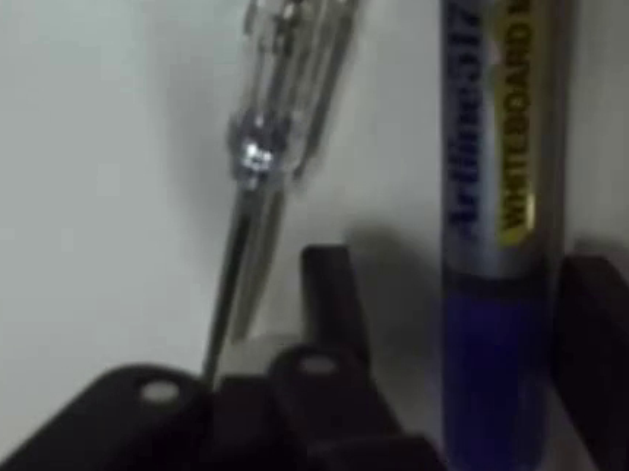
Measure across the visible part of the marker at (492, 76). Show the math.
Physical size: about 2.1 cm
Endpoints: (441, 76), (571, 76)
Size in the image = 571 - 441 = 130 px
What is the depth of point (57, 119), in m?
0.193
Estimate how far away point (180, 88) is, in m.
0.188
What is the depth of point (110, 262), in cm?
20.1
